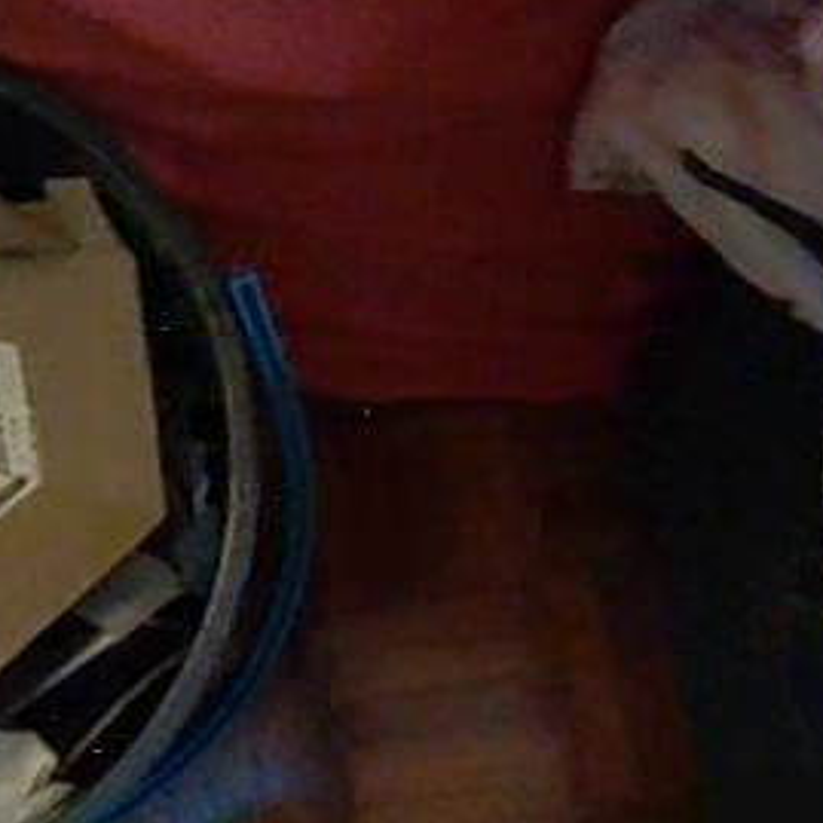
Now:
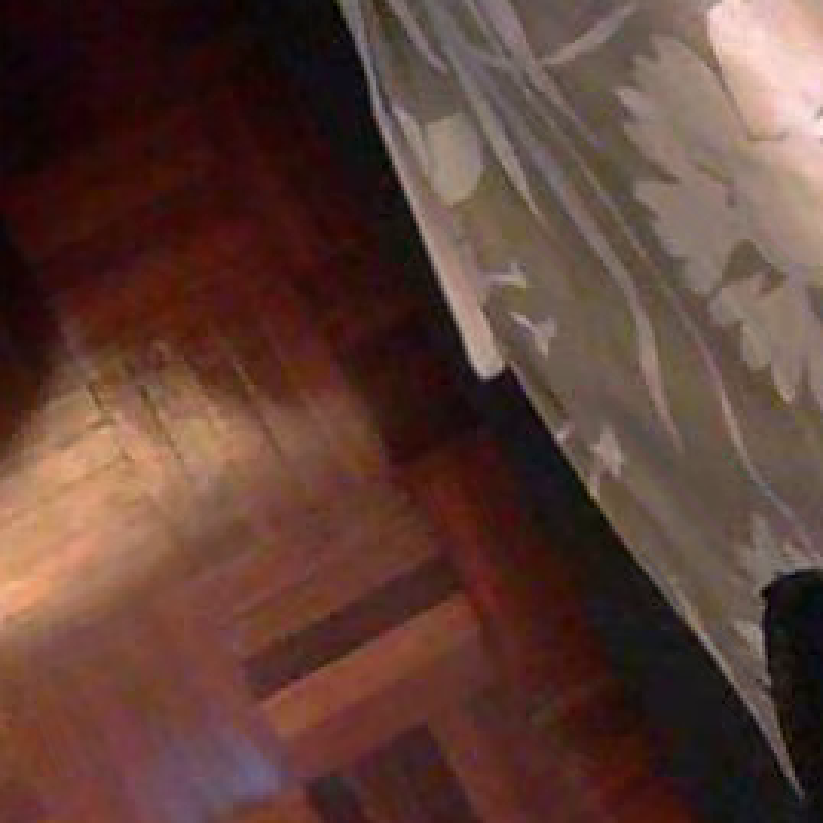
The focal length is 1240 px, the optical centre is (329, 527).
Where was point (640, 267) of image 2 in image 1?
out of view
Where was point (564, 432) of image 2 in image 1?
out of view
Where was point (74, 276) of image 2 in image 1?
[384, 732]
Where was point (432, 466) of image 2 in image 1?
out of view
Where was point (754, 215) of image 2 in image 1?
out of view
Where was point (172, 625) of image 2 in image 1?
out of view
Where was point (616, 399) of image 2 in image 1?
out of view
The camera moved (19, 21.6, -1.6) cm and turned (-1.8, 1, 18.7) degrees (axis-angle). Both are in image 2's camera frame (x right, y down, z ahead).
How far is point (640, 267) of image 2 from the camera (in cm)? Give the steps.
Same point in image 1: out of view, so can't triangulate
Depth ~ 36.0 cm
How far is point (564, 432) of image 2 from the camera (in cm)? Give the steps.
Same point in image 1: out of view, so can't triangulate
Depth ~ 45.8 cm
